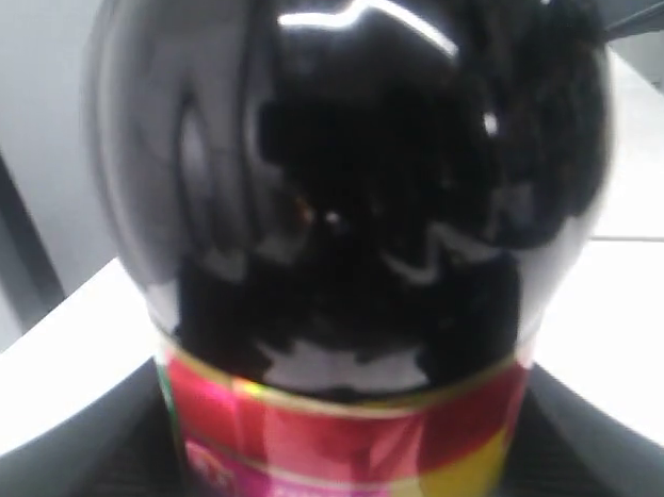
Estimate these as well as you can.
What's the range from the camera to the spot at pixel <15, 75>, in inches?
32.9 in
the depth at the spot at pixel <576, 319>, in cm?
41.8 cm
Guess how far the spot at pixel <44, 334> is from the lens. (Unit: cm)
50.3 cm
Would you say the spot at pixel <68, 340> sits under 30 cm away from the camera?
no
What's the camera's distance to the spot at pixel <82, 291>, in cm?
56.8 cm
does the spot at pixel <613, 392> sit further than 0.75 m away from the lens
no
